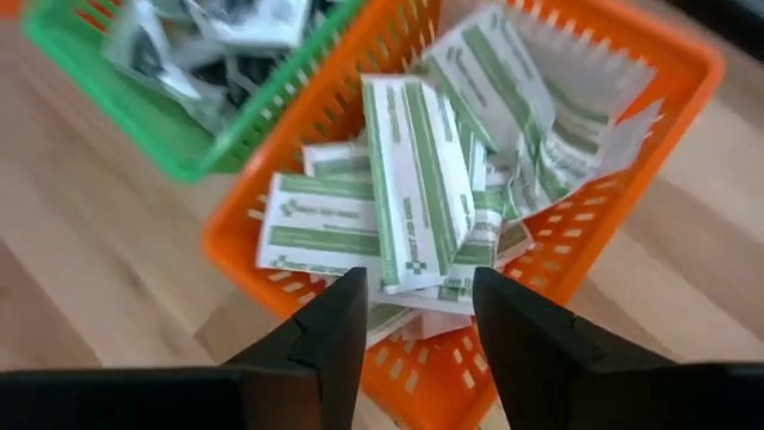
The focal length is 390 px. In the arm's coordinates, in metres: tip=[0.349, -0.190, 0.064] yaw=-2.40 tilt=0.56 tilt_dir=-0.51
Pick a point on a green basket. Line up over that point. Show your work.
Green basket: pixel (65, 23)
Where the gripper would land: (430, 281)
Offset right in the picture ≈ -0.158 m
Offset up in the picture ≈ 0.110 m
Picture right, in the arm's axes = (cos(yaw), sin(yaw)) = (cos(-2.40), sin(-2.40)) = (-0.737, -0.675)
Picture up, in the arm's axes = (-sin(yaw), cos(yaw)) = (0.675, -0.737)
Move = offset right × picture right + offset up × picture up = -0.158 × (-0.737, -0.675) + 0.110 × (0.675, -0.737) = (0.191, 0.026) m
New position = tip + move = (0.349, -0.190) + (0.191, 0.026) = (0.540, -0.164) m
Length of the move = √(0.191² + 0.026²) = 0.193 m
Lined up before the move (within 0.02 m)? 0.193 ≥ 0.02, so no
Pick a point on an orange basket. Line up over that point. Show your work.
Orange basket: pixel (427, 382)
Where the gripper would land: (430, 281)
Offset right in the picture ≈ -0.003 m
Offset up in the picture ≈ -0.036 m
Picture right, in the arm's axes = (cos(yaw), sin(yaw)) = (cos(-2.40), sin(-2.40)) = (-0.737, -0.675)
Picture up, in the arm's axes = (-sin(yaw), cos(yaw)) = (0.675, -0.737)
Move = offset right × picture right + offset up × picture up = -0.003 × (-0.737, -0.675) + (-0.036) × (0.675, -0.737) = (-0.022, 0.029) m
New position = tip + move = (0.349, -0.190) + (-0.022, 0.029) = (0.327, -0.161) m
Length of the move = √((-0.022)² + 0.029²) = 0.036 m
Lined up before the move (within 0.02 m)? 0.036 ≥ 0.02, so no
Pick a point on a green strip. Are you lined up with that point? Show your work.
Green strip: pixel (288, 237)
Where the gripper would land: (430, 281)
Offset right in the picture ≈ -0.050 m
Offset up in the picture ≈ 0.016 m
Picture right, in the arm's axes = (cos(yaw), sin(yaw)) = (cos(-2.40), sin(-2.40)) = (-0.737, -0.675)
Picture up, in the arm's axes = (-sin(yaw), cos(yaw)) = (0.675, -0.737)
Move = offset right × picture right + offset up × picture up = -0.050 × (-0.737, -0.675) + 0.016 × (0.675, -0.737) = (0.048, 0.022) m
New position = tip + move = (0.349, -0.190) + (0.048, 0.022) = (0.397, -0.168) m
Length of the move = √(0.048² + 0.022²) = 0.053 m
Lined up (within 0.02 m)? 0.053 ≥ 0.02, so no
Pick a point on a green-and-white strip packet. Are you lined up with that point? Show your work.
Green-and-white strip packet: pixel (423, 192)
Where the gripper would land: (430, 281)
Offset right in the picture ≈ -0.002 m
Offset up in the picture ≈ 0.030 m
Picture right, in the arm's axes = (cos(yaw), sin(yaw)) = (cos(-2.40), sin(-2.40)) = (-0.737, -0.675)
Picture up, in the arm's axes = (-sin(yaw), cos(yaw)) = (0.675, -0.737)
Move = offset right × picture right + offset up × picture up = -0.002 × (-0.737, -0.675) + 0.030 × (0.675, -0.737) = (0.022, -0.021) m
New position = tip + move = (0.349, -0.190) + (0.022, -0.021) = (0.371, -0.211) m
Length of the move = √(0.022² + (-0.021)²) = 0.030 m
Lined up (within 0.02 m)? 0.030 ≥ 0.02, so no
